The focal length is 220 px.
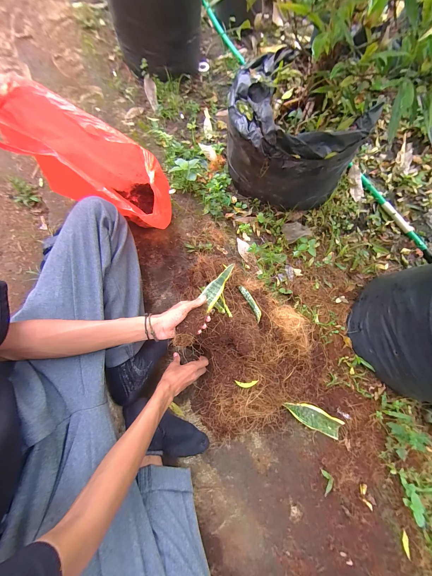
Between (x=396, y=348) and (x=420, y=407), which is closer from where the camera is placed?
(x=396, y=348)

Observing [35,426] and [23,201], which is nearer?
[35,426]

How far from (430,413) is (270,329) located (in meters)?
0.499

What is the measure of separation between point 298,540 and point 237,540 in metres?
0.140

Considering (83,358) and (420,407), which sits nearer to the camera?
(83,358)

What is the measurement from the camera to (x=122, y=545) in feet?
1.012

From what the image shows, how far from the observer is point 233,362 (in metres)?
0.530

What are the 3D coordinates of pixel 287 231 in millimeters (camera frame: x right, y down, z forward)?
(231, -184, 696)

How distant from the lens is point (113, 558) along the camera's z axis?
0.300 m

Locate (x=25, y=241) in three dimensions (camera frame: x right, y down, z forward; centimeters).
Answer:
(-61.1, -15.0, 69.1)

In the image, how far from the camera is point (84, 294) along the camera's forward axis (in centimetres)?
42.4

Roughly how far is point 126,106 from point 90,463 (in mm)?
1125

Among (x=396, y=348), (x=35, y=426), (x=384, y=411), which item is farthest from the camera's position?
(x=384, y=411)

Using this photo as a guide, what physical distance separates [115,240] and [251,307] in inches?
13.77

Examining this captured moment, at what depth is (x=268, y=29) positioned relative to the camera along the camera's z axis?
1.085 metres

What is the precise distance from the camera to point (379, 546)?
1.631 feet

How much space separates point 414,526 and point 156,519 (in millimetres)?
619

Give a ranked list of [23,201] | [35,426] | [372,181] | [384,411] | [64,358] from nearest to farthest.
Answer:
1. [35,426]
2. [64,358]
3. [384,411]
4. [23,201]
5. [372,181]

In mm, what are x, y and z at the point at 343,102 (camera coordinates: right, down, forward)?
(326, -473, 550)

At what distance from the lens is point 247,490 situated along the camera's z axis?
1.696ft

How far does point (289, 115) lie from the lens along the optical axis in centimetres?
56.3

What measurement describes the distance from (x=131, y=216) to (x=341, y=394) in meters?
0.794

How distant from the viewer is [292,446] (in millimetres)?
546
